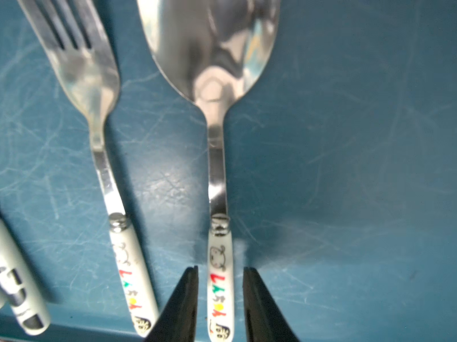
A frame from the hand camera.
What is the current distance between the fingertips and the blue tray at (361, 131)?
85 millimetres
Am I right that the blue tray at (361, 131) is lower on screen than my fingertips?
no
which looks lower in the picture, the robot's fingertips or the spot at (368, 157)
the robot's fingertips
